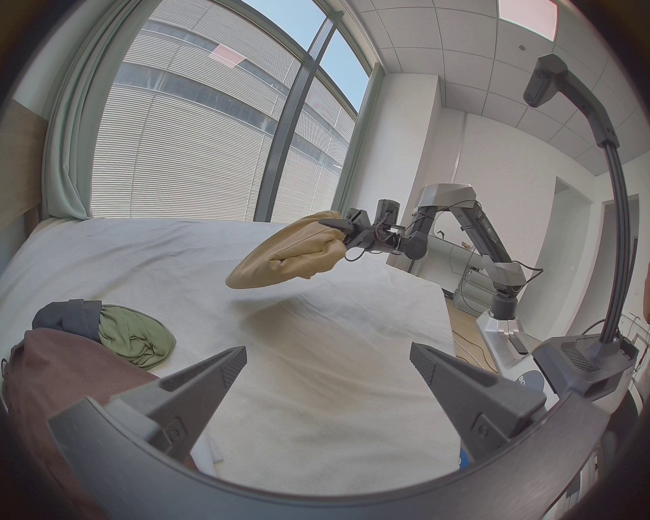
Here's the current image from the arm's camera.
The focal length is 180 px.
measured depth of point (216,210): 119.6 cm
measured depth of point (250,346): 28.1 cm
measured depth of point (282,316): 39.2 cm
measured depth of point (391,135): 184.1 cm
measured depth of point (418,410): 22.5 cm
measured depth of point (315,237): 30.2 cm
